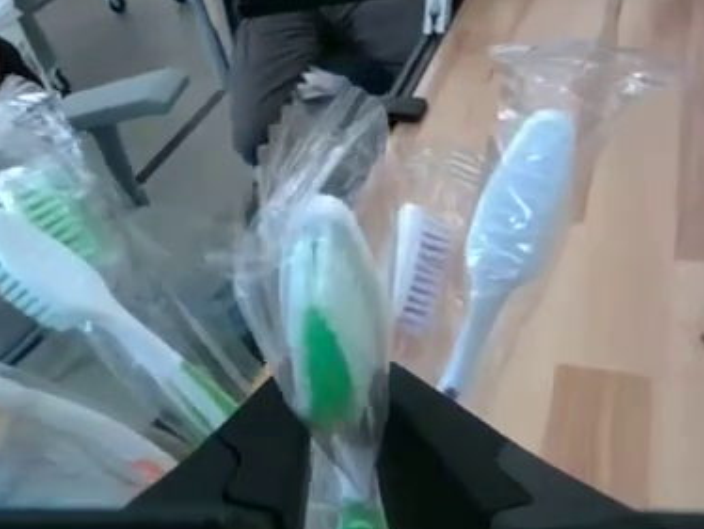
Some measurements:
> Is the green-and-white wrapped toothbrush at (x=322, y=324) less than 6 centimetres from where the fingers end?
Yes.
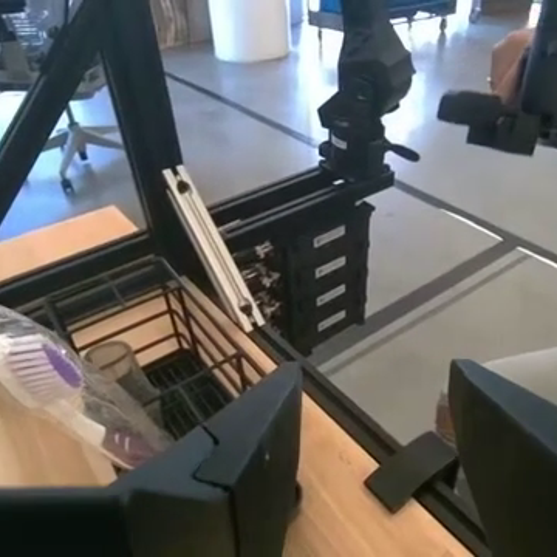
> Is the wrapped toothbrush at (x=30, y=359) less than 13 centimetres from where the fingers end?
Yes.
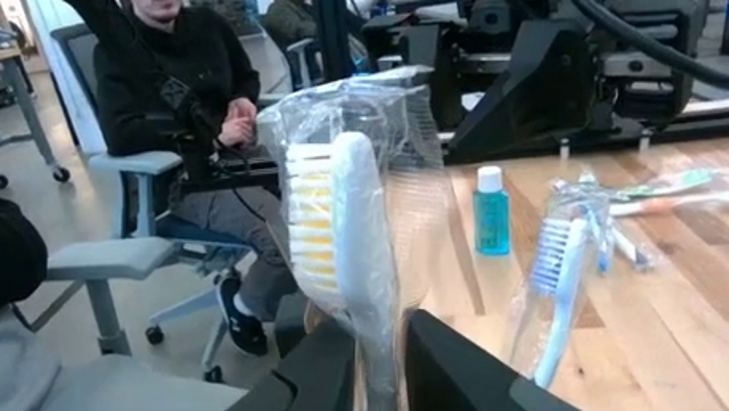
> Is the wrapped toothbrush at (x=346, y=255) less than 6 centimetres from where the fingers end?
Yes.
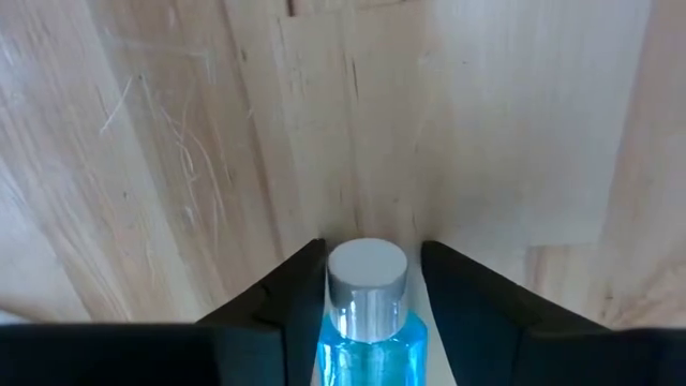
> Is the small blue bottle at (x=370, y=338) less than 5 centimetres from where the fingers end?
Yes.
